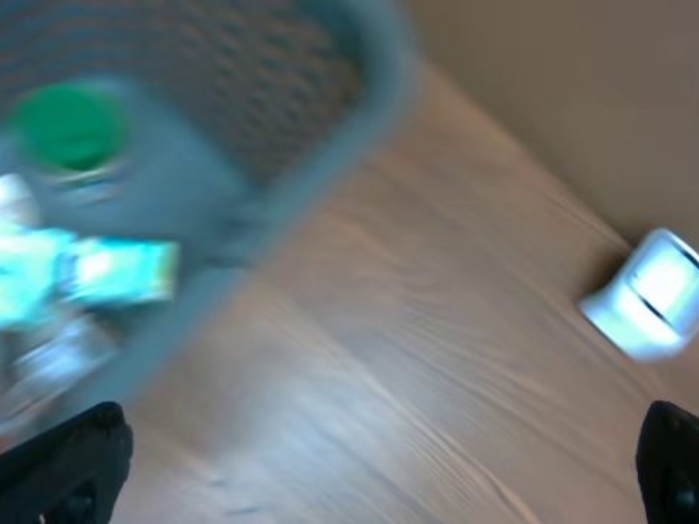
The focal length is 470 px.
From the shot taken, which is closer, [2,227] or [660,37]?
[2,227]

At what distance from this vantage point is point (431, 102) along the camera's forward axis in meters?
0.612

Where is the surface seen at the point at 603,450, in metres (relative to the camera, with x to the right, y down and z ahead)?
(0.298, 0.221, 0.544)

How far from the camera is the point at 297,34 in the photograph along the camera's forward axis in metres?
0.300

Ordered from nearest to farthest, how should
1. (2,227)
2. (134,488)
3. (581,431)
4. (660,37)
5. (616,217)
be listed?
1. (2,227)
2. (134,488)
3. (660,37)
4. (581,431)
5. (616,217)

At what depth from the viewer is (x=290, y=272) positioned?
1.626 ft

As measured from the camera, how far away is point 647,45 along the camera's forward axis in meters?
0.471

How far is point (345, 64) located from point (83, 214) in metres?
0.287

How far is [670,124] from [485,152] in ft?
0.673

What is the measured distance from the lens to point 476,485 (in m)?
0.489

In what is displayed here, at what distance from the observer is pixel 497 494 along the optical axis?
49.3 centimetres

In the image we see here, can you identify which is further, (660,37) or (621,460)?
(621,460)

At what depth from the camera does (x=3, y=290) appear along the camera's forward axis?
0.348 meters

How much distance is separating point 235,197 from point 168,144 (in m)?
0.083

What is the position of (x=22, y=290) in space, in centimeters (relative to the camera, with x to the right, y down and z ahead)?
(-24.5, 2.1, 35.7)

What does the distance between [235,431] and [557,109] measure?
52.7 centimetres

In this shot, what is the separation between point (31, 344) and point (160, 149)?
21.1 cm

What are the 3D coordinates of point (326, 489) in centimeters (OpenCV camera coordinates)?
(-2.1, 21.6, 44.8)

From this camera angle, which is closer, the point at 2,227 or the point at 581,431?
the point at 2,227

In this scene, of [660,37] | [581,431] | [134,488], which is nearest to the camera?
[134,488]

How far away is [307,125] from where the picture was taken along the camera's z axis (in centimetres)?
35.0

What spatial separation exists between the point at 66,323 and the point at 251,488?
0.214 meters

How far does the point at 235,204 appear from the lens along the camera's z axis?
0.468m
